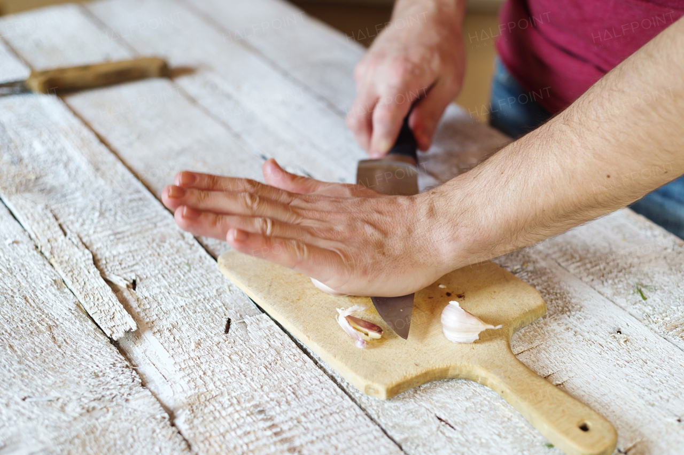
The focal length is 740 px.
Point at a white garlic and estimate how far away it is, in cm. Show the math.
Location: (461, 324)
Edge pixels: (442, 316), (500, 328)
Size in the image = sqrt((500 - 442)^2 + (328 - 316)^2) = 59 px
True size ≈ 3.4 cm
Distance from the camera = focal length * true size / size in the image = 740 * 3.4 / 59 = 42.6 cm
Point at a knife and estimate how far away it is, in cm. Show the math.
Location: (403, 185)
Edge pixels: (402, 337), (410, 111)
Size in the image = sqrt((410 - 402)^2 + (337 - 111)^2) = 226 px
True size ≈ 16.5 cm
Distance from the camera = focal length * true size / size in the image = 740 * 16.5 / 226 = 54.0 cm
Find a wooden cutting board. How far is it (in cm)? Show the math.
Location: (429, 343)
Edge pixels: (221, 269), (615, 430)
Size in the image = sqrt((615 - 221)^2 + (430 - 269)^2) = 426 px
True size ≈ 24.1 cm
Distance from the camera = focal length * true size / size in the image = 740 * 24.1 / 426 = 41.9 cm
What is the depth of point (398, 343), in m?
0.421
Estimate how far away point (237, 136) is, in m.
0.631
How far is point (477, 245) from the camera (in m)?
0.449
